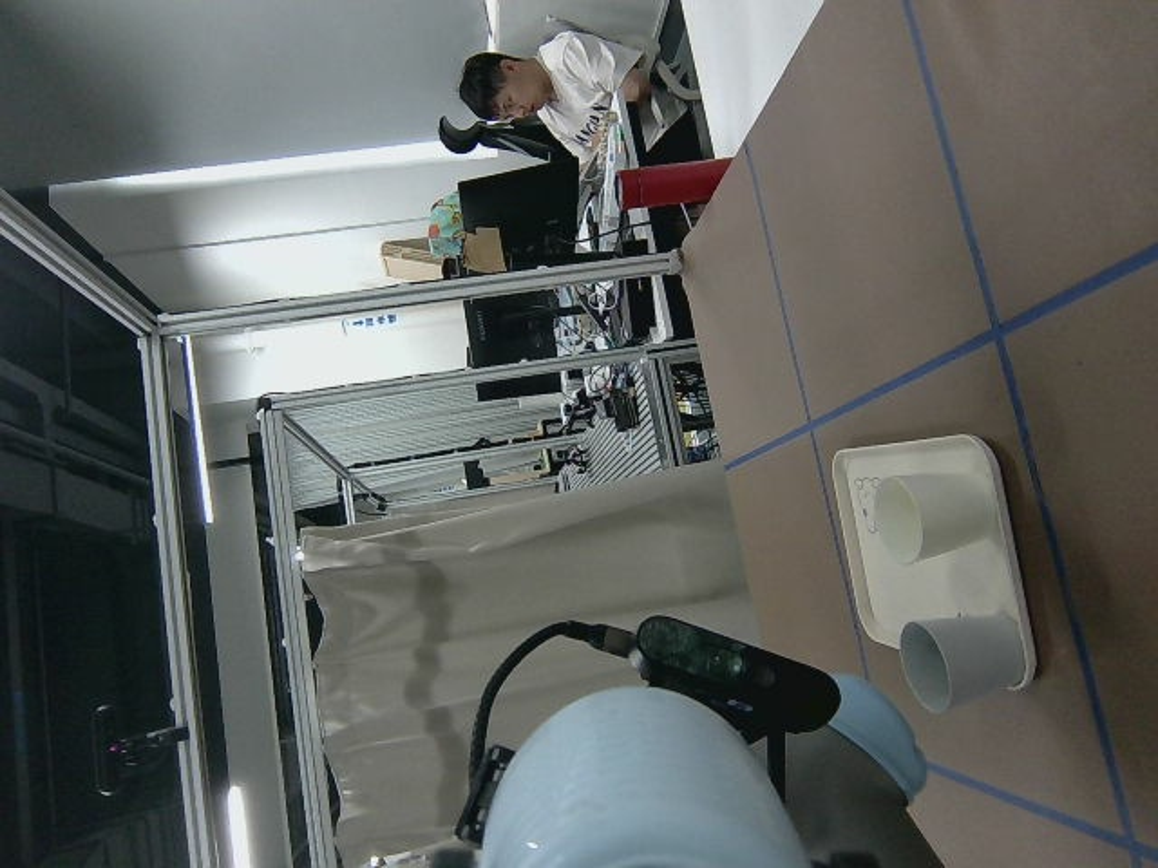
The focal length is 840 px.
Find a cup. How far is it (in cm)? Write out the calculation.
Position in the image: (954, 659)
Opposite edges: (905, 672), (1020, 646)
Size in pixels = √((1020 − 905)² + (672 − 646)²) = 118 px
Physical size ≈ 9.8 cm
Distance = focal length × physical size ÷ size in pixels = 840 × 9.8 ÷ 118 = 69.8 cm
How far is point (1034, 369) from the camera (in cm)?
64.4
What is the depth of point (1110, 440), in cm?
57.8
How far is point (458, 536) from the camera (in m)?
1.962
